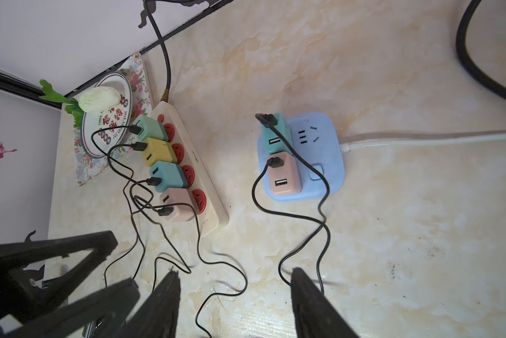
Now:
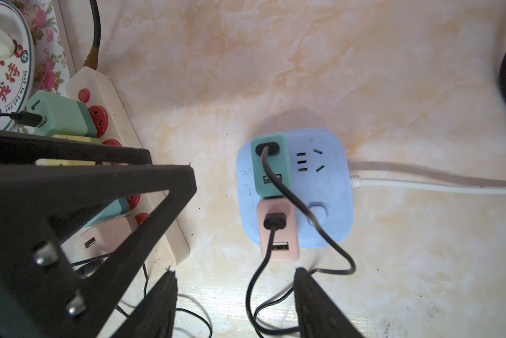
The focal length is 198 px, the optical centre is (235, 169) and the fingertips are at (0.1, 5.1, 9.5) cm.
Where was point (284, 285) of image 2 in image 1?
[301, 239]
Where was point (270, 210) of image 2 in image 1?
[271, 157]
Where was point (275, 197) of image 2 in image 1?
[277, 152]
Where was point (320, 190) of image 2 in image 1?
[317, 154]
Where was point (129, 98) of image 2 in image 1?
[187, 118]
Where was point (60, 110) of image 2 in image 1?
[150, 125]
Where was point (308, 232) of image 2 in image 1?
[311, 186]
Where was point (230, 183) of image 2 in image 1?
[256, 165]
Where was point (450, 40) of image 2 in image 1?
[413, 36]
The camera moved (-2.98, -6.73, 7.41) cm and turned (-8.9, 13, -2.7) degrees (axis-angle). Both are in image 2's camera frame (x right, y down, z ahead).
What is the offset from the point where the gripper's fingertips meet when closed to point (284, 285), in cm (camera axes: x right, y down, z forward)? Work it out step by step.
Match in image 1: (301, 239)
Lens distortion: small
Without the rotation = (301, 239) rotated by (8.9, -13, 2.7) degrees = (250, 205)
Disparity in y = 205 − 285 = -80 px
Pixels from centre = 205 − 169 = 36 px
Depth = (focal length × move down − pixels from centre × move ahead) ÷ disparity = (198 × (-6.73) − 36 × 7.41) ÷ (-80) = (-1332.54 − 266.76) ÷ (-80) = -1599.3 ÷ (-80) = 20.0 cm
Right of the camera ≈ 4.9 cm
Down from the camera ≈ 10.9 cm
From the fingertips = (right, down, depth) − fingertips = (4.9, 10.9, 20.0) − (0.1, 5.1, 9.5) = (4.8, 5.8, 10.5) cm
Between the fingers? no
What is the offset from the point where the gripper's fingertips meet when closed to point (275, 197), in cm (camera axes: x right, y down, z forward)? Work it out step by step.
Match in image 1: (277, 152)
Lens distortion: small
Without the rotation = (277, 152) rotated by (8.9, -13, 2.7) degrees = (233, 122)
Disparity in y = 122 − 197 = -75 px
Pixels from centre = 122 − 169 = -47 px
Depth = (focal length × move down − pixels from centre × move ahead) ÷ disparity = (198 × (-6.73) − (-47) × 7.41) ÷ (-75) = (-1332.54 − (-348.27)) ÷ (-75) = -984.27 ÷ (-75) = 13.1 cm
Right of the camera ≈ 2.7 cm
Down from the camera ≈ 1.7 cm
From the fingertips = (right, down, depth) − fingertips = (2.7, 1.7, 13.1) − (0.1, 5.1, 9.5) = (2.6, -3.4, 3.6) cm
Between the fingers? no
